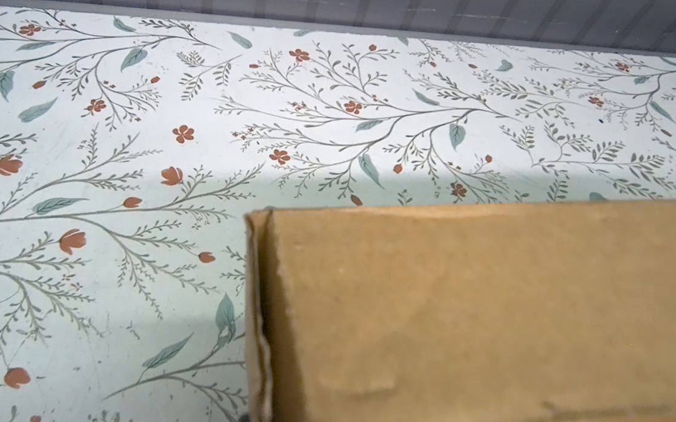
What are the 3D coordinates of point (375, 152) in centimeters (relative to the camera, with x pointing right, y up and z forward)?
(2.6, 4.4, 33.4)

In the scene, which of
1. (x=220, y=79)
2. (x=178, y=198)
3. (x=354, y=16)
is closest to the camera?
(x=178, y=198)

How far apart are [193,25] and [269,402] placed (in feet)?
1.240

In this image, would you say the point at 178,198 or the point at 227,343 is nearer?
the point at 227,343

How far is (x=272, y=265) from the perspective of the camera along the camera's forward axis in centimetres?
8.0

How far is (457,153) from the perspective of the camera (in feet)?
1.173

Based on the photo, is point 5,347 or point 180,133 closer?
point 5,347

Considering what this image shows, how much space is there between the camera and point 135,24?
0.347 meters

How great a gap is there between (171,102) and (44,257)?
5.73 inches

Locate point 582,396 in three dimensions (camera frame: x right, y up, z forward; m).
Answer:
(0.036, -0.026, 0.071)

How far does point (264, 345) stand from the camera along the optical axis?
72 mm

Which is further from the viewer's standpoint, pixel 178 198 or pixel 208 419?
pixel 178 198

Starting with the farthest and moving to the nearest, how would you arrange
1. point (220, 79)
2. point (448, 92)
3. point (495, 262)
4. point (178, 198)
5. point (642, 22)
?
point (642, 22) > point (448, 92) > point (220, 79) > point (178, 198) > point (495, 262)

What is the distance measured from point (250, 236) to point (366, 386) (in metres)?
0.038

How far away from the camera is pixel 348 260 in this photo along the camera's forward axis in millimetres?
82

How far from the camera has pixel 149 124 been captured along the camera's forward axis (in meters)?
0.287

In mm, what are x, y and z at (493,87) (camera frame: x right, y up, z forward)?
(145, 112, 429)

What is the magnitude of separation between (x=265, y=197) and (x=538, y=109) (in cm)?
28.7

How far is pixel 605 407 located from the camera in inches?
2.77

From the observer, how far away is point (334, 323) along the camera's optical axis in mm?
71

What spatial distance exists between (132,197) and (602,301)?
24.6 cm

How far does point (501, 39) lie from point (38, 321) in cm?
51.1

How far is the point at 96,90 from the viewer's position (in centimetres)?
29.0
